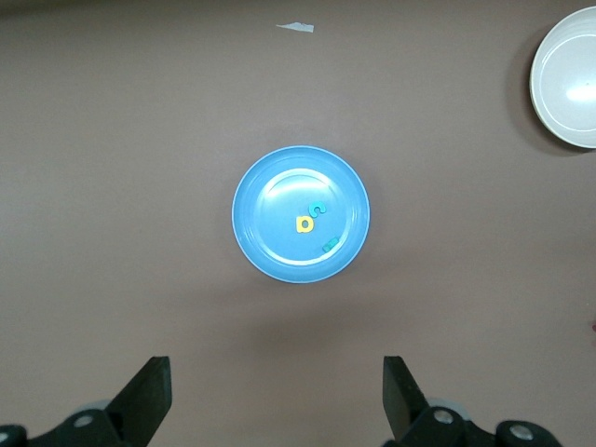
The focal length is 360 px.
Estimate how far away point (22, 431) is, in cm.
9.8
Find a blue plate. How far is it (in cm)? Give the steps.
Pixel: (301, 209)
Edge pixels: (232, 214), (369, 214)
Apparent size = 369 - 232 = 137 px
Real size ≈ 19.8 cm
Distance = focal length × real size / apparent size = 360 × 19.8 / 137 = 52.0 cm
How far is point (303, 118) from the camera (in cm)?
53.2
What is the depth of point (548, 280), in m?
0.555
